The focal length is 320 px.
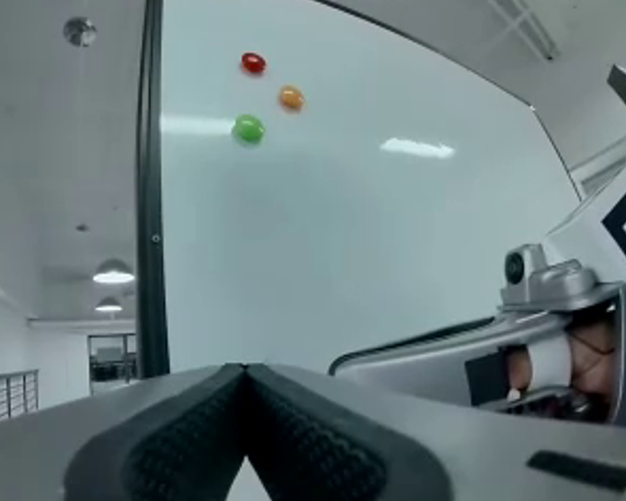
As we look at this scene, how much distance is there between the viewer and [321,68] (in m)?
0.386

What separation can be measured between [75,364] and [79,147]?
3.622 metres

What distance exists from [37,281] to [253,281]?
175.31 inches

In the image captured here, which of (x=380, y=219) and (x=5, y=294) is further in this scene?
(x=5, y=294)

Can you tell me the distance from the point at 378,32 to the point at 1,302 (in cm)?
518.8

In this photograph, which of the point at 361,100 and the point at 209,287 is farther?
the point at 361,100

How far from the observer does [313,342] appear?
0.248m

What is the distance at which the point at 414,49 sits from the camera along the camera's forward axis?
1.946 feet

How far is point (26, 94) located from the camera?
4.980ft

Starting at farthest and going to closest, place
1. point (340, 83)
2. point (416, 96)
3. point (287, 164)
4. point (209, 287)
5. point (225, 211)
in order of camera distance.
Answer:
point (416, 96), point (340, 83), point (287, 164), point (225, 211), point (209, 287)

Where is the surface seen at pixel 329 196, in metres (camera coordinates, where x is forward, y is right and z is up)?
(0.310, 0.017, 0.052)

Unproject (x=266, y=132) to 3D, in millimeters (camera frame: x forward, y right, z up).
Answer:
(296, -43, 115)

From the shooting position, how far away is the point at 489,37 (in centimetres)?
270.4

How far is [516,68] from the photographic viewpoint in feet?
10.455

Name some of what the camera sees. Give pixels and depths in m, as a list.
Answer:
- orange magnet (291,96): 0.325 m
- red magnet (253,64): 0.315 m
- green magnet (249,130): 0.277 m

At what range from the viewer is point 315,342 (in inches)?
9.82

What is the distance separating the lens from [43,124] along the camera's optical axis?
176.8 cm

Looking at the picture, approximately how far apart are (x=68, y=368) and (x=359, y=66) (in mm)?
5432
